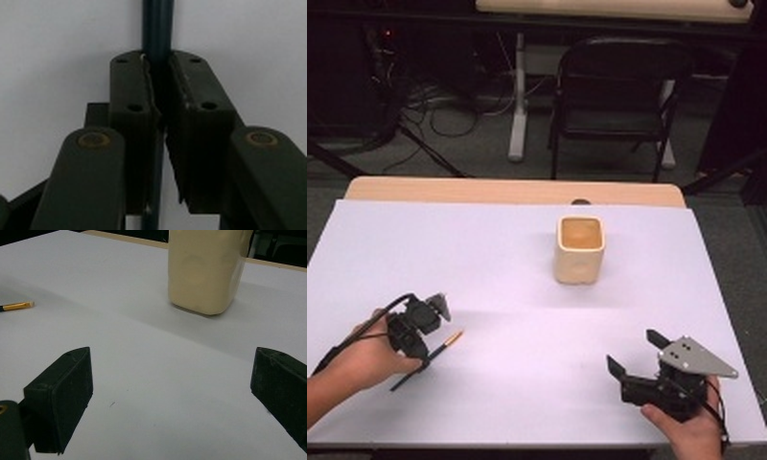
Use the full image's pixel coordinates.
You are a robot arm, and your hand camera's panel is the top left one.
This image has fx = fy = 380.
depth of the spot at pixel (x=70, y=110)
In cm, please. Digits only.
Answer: 10.7
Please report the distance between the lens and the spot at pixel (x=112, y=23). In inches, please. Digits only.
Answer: 3.9
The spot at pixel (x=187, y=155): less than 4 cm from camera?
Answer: No.
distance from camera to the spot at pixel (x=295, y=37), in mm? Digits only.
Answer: 106
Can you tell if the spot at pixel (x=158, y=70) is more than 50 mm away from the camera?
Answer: Yes.
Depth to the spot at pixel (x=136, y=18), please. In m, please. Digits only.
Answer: 0.097
